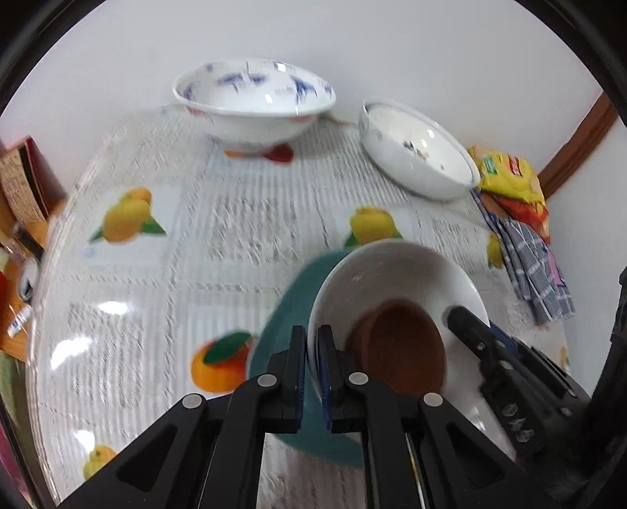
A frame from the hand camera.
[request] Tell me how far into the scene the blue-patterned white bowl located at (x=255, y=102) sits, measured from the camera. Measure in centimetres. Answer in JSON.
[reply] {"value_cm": 26.2}
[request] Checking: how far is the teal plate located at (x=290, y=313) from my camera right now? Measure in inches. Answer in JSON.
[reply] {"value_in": 5.5}
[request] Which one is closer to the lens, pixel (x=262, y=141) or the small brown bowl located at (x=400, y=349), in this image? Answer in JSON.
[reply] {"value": "small brown bowl located at (x=400, y=349)"}
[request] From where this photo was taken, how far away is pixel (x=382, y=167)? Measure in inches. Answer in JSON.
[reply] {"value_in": 10.6}
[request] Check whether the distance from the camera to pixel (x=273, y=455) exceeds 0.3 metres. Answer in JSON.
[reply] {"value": false}
